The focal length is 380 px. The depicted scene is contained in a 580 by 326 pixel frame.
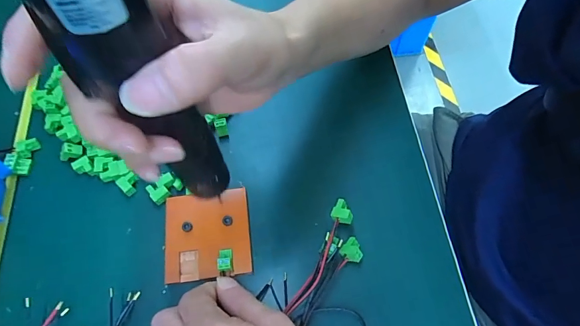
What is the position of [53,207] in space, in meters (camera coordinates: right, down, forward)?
(-0.221, 0.041, 0.358)

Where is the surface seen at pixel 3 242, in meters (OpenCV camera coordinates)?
(-0.256, 0.072, 0.344)

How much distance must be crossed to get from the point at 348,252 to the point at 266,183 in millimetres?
107

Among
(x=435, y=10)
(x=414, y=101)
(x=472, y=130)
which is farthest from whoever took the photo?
(x=414, y=101)

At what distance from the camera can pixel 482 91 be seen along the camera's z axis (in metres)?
1.15

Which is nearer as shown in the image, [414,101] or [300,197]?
[300,197]

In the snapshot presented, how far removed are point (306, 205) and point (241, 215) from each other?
7.2cm

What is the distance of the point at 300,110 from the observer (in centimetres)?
39.3

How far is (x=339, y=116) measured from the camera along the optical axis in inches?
16.03

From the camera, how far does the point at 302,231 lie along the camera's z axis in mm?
361

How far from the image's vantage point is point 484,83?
1.15 meters

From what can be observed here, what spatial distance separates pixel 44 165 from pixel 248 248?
21.3 centimetres

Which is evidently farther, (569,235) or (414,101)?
(414,101)

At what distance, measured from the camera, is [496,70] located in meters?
1.13

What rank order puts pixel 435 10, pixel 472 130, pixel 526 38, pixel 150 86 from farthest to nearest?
pixel 472 130, pixel 435 10, pixel 526 38, pixel 150 86

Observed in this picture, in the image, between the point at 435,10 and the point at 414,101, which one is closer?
the point at 435,10

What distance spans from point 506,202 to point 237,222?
26.3cm

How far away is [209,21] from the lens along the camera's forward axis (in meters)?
0.19

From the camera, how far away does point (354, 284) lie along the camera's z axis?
35.7 cm

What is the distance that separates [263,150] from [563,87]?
0.809 ft

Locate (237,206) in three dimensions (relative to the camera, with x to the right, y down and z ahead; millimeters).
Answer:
(-47, 39, 341)

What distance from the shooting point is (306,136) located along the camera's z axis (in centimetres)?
39.6

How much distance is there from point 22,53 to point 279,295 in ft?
0.81
